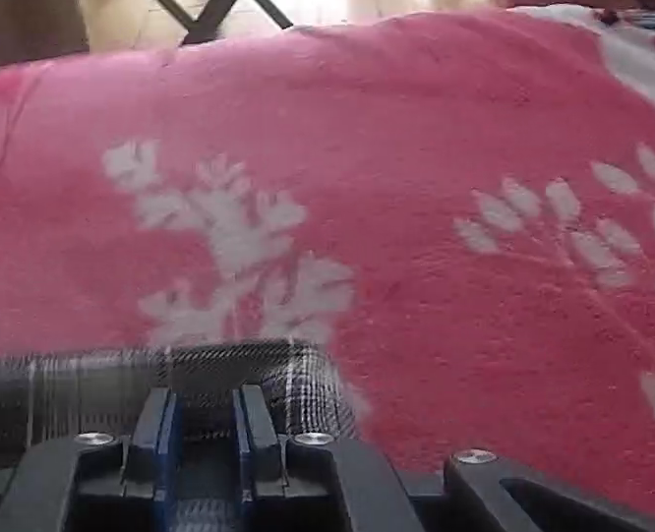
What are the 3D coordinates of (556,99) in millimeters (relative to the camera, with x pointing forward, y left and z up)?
(318, -107, 74)

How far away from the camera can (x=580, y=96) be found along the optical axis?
31.8 cm

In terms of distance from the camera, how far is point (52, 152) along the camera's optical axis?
0.318m

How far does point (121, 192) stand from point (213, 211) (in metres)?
0.044

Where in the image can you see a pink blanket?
(511, 198)

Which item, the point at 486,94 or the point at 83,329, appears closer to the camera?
the point at 83,329

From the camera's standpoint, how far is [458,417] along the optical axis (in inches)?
8.40

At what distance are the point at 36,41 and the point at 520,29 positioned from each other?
1184 millimetres

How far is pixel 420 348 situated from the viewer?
231 mm

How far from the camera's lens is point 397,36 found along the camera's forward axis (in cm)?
37.0

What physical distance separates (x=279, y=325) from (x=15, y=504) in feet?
0.560

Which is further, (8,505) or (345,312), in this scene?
(345,312)

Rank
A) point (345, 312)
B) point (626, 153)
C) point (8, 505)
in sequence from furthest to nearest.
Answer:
point (626, 153) → point (345, 312) → point (8, 505)

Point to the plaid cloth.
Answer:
(118, 370)

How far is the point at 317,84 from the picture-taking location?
1.119ft

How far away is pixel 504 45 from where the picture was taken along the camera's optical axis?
0.354m

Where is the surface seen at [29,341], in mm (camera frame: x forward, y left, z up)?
(243, 105, -28)

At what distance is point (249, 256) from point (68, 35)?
1.257 metres

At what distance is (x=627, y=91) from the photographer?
0.319 m
